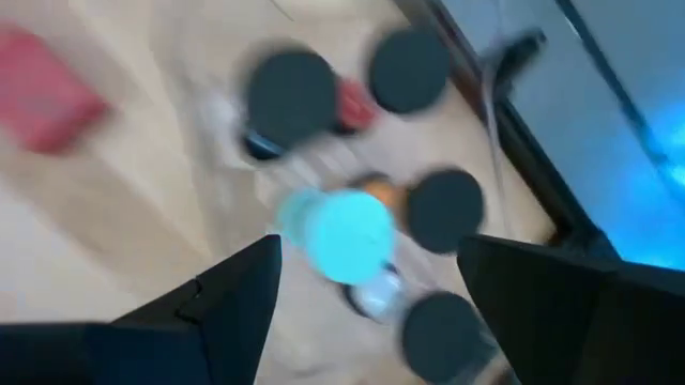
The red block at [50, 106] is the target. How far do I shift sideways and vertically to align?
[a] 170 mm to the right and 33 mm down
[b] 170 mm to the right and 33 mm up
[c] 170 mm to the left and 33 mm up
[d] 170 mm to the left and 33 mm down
c
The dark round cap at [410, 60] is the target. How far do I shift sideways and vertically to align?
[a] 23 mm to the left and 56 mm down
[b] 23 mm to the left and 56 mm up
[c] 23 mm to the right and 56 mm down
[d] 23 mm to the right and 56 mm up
d
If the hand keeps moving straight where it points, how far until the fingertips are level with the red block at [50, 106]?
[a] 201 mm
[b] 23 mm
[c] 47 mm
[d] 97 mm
d
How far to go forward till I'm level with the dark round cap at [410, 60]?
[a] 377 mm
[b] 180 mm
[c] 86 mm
c
